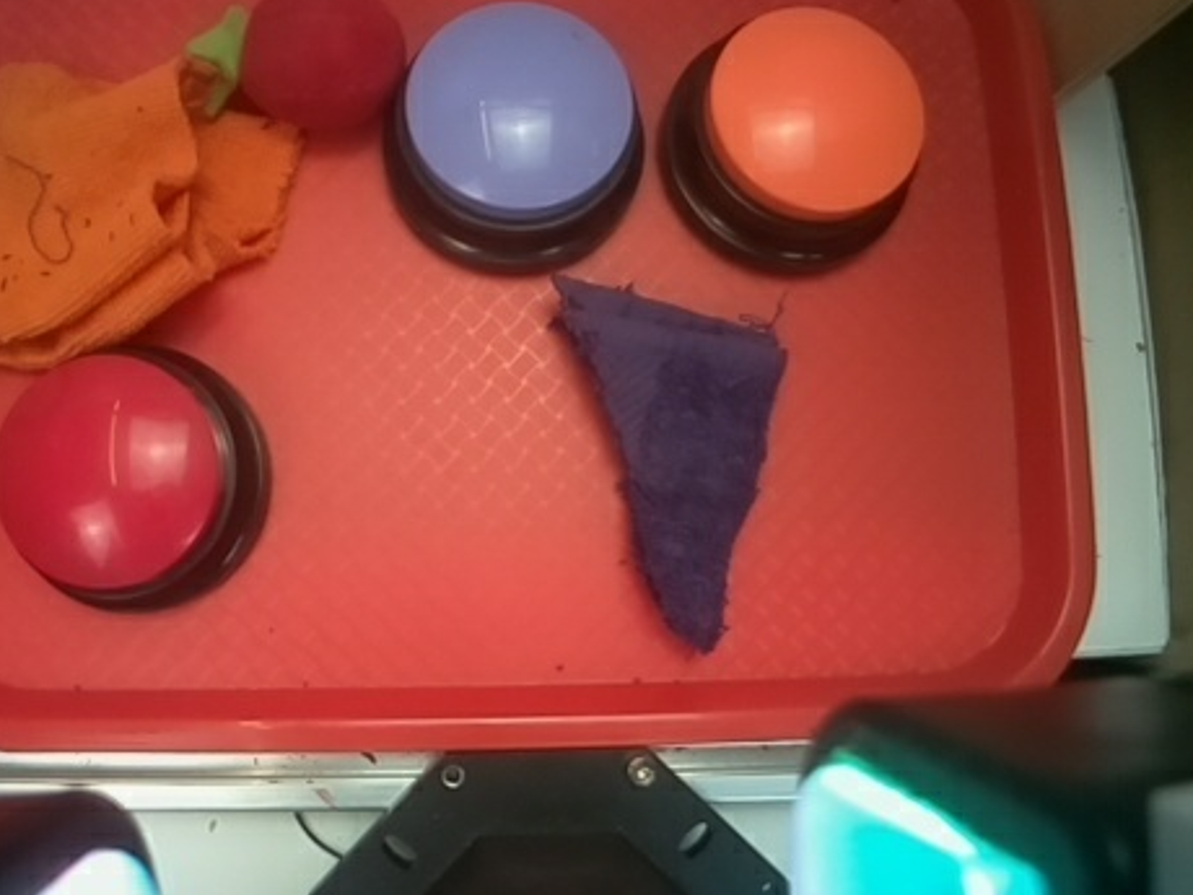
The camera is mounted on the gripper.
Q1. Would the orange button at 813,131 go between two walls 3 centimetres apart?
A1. No

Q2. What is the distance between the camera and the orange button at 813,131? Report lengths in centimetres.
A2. ~27.9 centimetres

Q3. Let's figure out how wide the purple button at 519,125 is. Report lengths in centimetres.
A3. ~8.2 centimetres

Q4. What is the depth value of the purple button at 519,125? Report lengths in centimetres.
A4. ~28.3 centimetres

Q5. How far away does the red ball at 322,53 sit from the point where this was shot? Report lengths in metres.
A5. ~0.287 metres

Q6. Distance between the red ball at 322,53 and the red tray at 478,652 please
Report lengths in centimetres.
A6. ~21.5 centimetres

